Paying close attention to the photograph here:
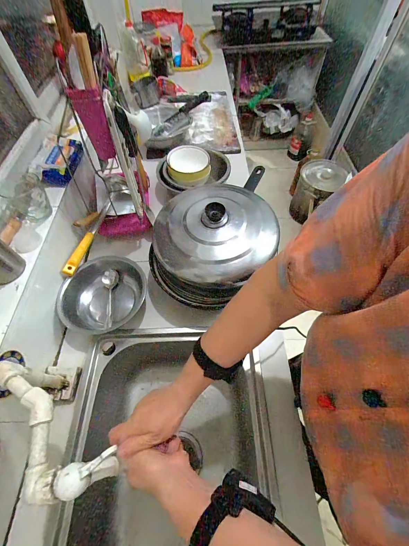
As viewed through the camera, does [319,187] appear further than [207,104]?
Yes

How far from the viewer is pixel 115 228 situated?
0.723 meters

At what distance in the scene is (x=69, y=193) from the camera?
65.1 cm

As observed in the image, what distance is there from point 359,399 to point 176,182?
2.395ft

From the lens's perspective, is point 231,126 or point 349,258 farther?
point 231,126

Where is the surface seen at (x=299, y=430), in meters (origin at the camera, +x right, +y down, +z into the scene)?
(0.195, 0.323, 0.488)

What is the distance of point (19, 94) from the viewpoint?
627 millimetres

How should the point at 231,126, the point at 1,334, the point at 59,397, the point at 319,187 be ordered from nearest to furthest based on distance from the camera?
1. the point at 1,334
2. the point at 59,397
3. the point at 231,126
4. the point at 319,187

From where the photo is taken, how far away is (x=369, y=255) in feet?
0.662

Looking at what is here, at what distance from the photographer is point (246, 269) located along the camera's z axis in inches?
18.96

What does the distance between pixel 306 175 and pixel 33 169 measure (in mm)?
1619

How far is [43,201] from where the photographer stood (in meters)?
0.545

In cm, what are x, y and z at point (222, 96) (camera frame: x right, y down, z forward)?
(9.0, -88.4, 119.3)

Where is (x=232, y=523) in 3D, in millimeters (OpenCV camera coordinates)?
(29, 264, 250)

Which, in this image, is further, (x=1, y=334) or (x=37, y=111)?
(x=37, y=111)

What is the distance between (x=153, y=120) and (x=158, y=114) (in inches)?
1.35

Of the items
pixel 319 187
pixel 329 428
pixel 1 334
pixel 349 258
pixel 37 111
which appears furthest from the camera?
pixel 319 187

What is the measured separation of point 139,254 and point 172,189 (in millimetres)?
239

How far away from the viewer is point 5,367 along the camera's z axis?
362 millimetres

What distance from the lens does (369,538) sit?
20.0cm

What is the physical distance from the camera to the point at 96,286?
619 millimetres

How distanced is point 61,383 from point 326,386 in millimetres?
500

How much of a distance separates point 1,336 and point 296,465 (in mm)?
597
